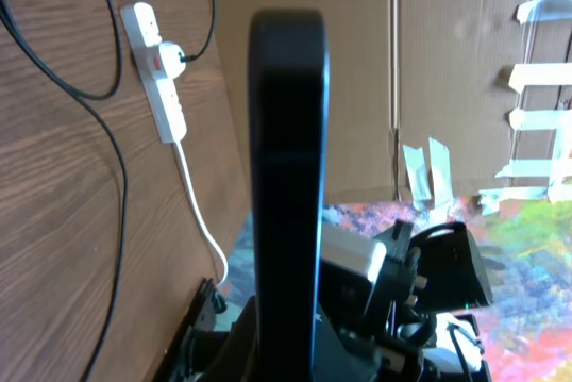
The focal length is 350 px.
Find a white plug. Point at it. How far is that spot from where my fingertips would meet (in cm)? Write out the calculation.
Where the fingertips would meet: pixel (286, 314), depth ≈ 9.5 cm
White plug: pixel (157, 54), depth ≈ 49.1 cm
Ahead = object depth - fingertip depth = 49.1 - 9.5 = 39.6 cm
Right of the fingertips ≈ -18.8 cm
Down from the fingertips ≈ -23.0 cm
Distance = √(ahead² + right² + down²) = √(39.6² + (-18.8)² + (-23.0)²) = 49.5 cm
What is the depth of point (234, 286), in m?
1.222
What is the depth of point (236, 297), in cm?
123.9
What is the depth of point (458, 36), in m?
0.808
